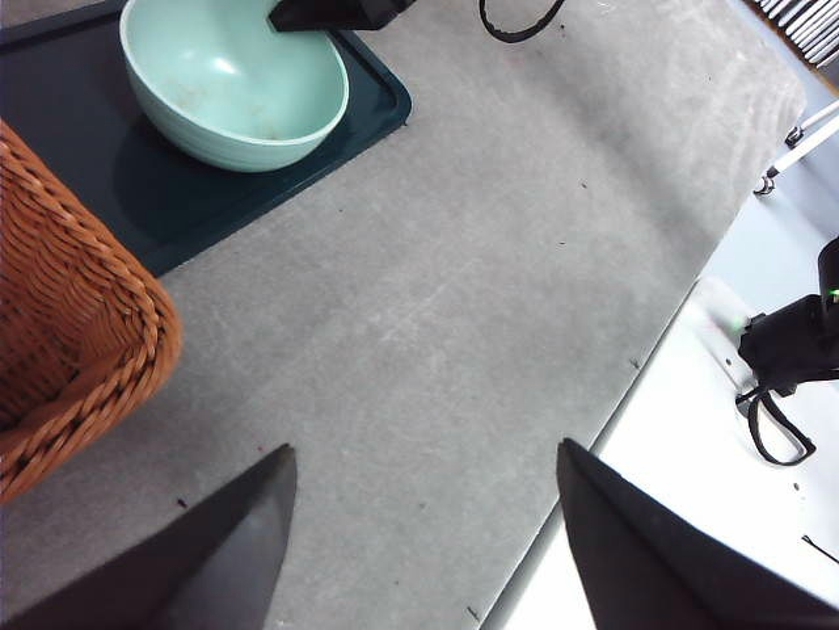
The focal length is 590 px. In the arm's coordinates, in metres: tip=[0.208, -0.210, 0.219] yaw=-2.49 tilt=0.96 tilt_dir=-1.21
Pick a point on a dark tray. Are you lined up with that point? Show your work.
Dark tray: at (167, 204)
Where the gripper would land if lowered straight down: (276, 583)
Gap right in the picture ≈ -0.087 m
Gap up in the picture ≈ 0.189 m
Picture right, in the arm's axes = (cos(yaw), sin(yaw)) = (cos(-2.49), sin(-2.49)) = (-0.795, -0.606)
Picture up, in the arm's axes = (-sin(yaw), cos(yaw)) = (0.606, -0.795)
Move = gap right · picture right + gap up · picture up = -0.087 · (-0.795, -0.606) + 0.189 · (0.606, -0.795) = (0.184, -0.098) m
New position = tip + move = (0.208, -0.210) + (0.184, -0.098) = (0.392, -0.308) m
Distance to move = √(0.184² + (-0.098)²) = 0.208 m
Lined up (within 0.02 m)? 0.208 ≥ 0.02, so no
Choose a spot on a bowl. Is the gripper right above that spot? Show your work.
Bowl: at (245, 95)
Where the gripper would land if lowered straight down: (276, 583)
Gap right in the picture ≈ -0.060 m
Gap up in the picture ≈ 0.281 m
Picture right, in the arm's axes = (cos(yaw), sin(yaw)) = (cos(-2.49), sin(-2.49)) = (-0.795, -0.606)
Picture up, in the arm's axes = (-sin(yaw), cos(yaw)) = (0.606, -0.795)
Move = gap right · picture right + gap up · picture up = -0.060 · (-0.795, -0.606) + 0.281 · (0.606, -0.795) = (0.218, -0.187) m
New position = tip + move = (0.208, -0.210) + (0.218, -0.187) = (0.426, -0.397) m
Distance to move = √(0.218² + (-0.187)²) = 0.287 m
Lined up (within 0.02 m)? 0.287 ≥ 0.02, so no
